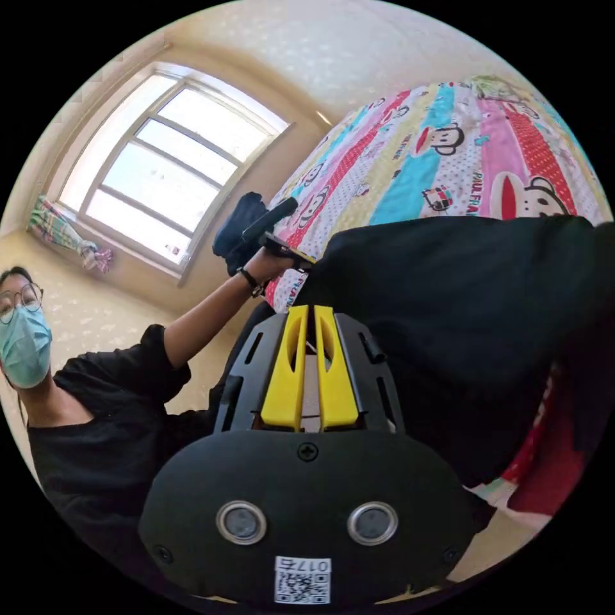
Taking depth into account, pixel (162, 296) and pixel (347, 207) are 1.701 meters apart.
Pixel (162, 296) has a depth from the camera of 1.318 meters.
The camera depth at pixel (183, 204) is 1.247 meters.
From the lens, pixel (298, 179) is about 0.894 meters away.
Relative to the camera, pixel (364, 177) sits at a depth of 0.429 meters.
The camera depth at pixel (347, 203) is 0.434 meters.
